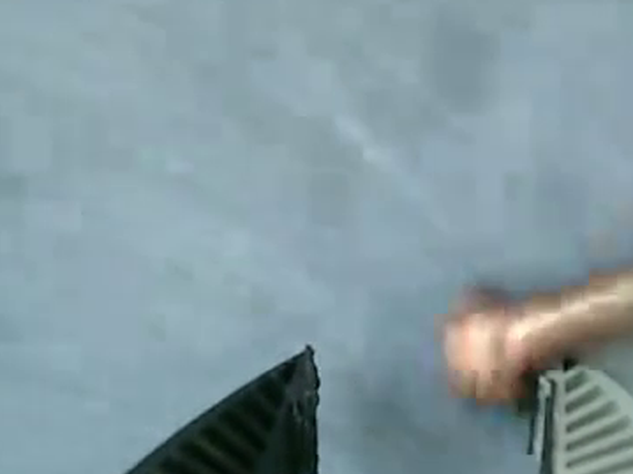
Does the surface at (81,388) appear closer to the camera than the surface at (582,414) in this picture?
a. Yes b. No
b
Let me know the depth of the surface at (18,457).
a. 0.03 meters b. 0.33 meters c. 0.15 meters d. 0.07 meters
c
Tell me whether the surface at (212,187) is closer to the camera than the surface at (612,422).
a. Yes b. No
b
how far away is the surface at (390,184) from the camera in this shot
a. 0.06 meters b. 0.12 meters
b
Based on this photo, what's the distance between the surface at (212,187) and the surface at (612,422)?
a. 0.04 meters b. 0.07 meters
b
